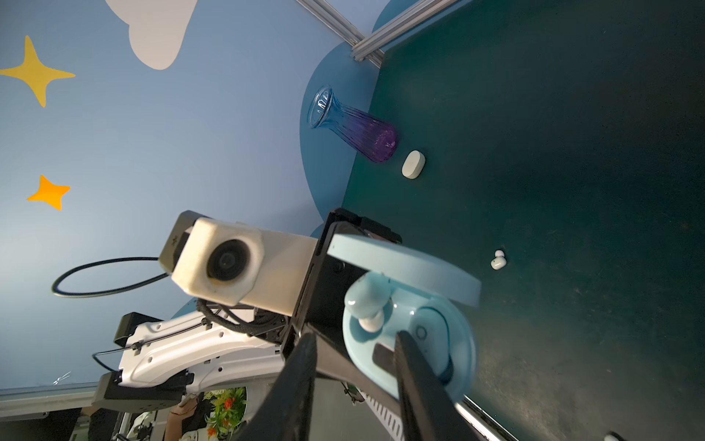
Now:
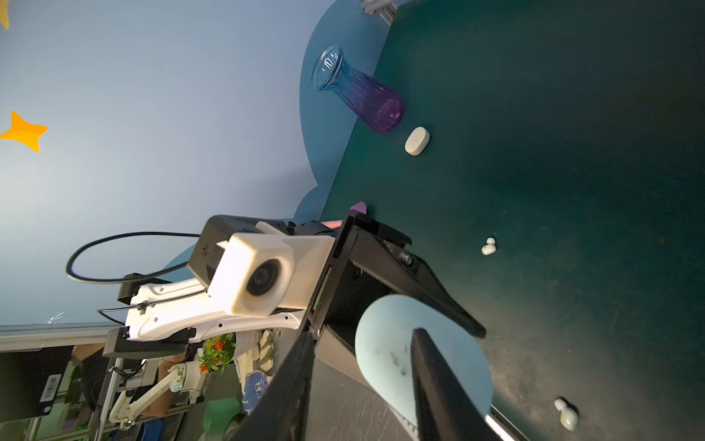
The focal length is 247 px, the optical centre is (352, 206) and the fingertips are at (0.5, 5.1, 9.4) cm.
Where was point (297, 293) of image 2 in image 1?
[276, 293]
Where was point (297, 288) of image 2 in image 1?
[276, 287]
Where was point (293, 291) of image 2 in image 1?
[270, 287]
